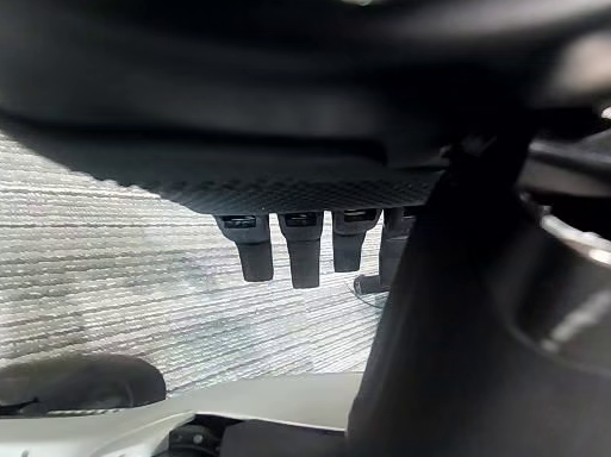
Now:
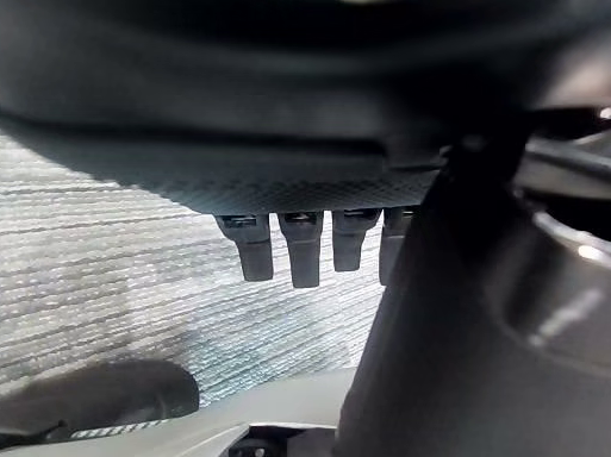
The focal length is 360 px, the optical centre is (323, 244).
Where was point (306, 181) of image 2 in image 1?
on the gripper
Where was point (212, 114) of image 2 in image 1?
on the gripper
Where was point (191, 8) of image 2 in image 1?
on the gripper
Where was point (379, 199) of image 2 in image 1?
on the gripper
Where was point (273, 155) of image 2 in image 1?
on the gripper
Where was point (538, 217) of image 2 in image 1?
on the gripper
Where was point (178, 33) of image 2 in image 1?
on the gripper
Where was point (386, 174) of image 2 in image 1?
on the gripper
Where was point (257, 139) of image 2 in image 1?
on the gripper
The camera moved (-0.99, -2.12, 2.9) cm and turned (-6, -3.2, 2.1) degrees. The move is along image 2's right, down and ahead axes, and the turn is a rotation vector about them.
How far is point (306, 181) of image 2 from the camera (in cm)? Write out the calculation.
Same point in image 1: it moves with the camera, so can't triangulate
Depth by eye ≈ 7.3 cm
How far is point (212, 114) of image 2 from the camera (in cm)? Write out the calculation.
Same point in image 1: it moves with the camera, so can't triangulate
Depth by eye ≈ 5.3 cm
